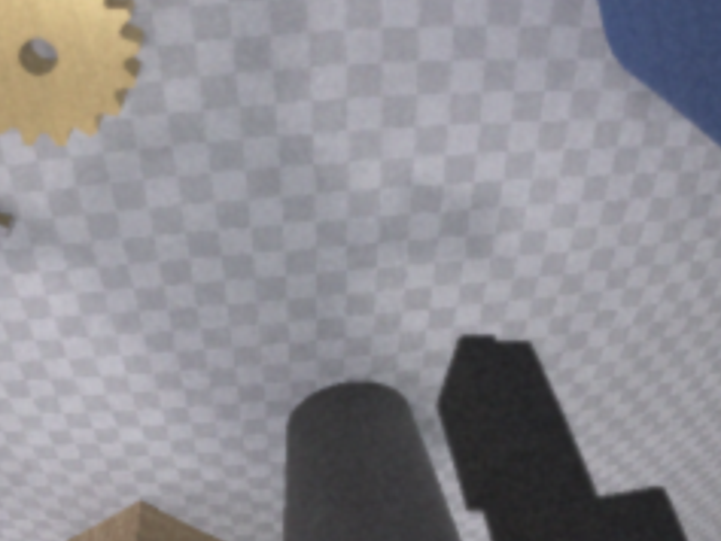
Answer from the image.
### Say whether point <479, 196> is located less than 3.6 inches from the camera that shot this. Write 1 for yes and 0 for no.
0

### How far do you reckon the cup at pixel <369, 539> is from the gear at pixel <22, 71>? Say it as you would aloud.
six inches

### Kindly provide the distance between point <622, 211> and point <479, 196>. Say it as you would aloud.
two inches

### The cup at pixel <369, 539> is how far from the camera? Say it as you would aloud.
seven inches

